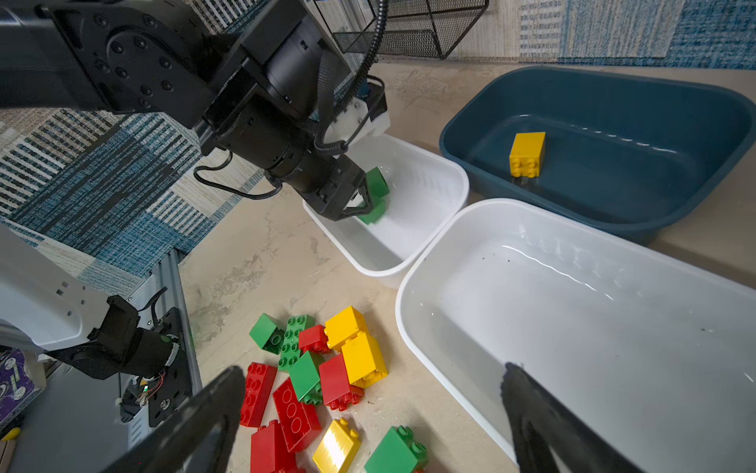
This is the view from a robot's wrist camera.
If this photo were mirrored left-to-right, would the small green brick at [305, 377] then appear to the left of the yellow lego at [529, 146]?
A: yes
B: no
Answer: B
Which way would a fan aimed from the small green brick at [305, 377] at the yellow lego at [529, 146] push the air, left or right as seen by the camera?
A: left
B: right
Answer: B
